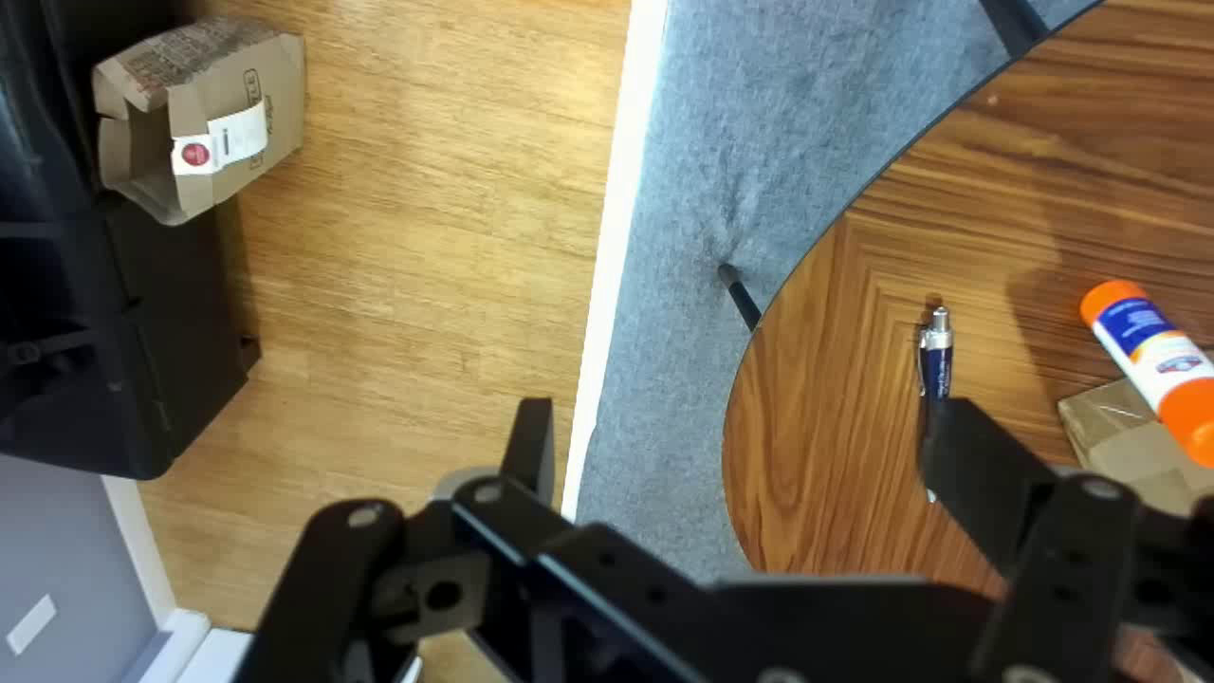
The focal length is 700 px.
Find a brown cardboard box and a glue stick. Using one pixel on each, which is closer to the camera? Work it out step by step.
Brown cardboard box: pixel (216, 69), depth ≈ 105.8 cm
Glue stick: pixel (1157, 354), depth ≈ 29.6 cm
Compare the depths: 29.6 < 105.8
Answer: glue stick
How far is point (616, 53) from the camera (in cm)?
122.2
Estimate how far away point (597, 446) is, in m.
1.159
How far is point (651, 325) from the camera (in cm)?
102.2
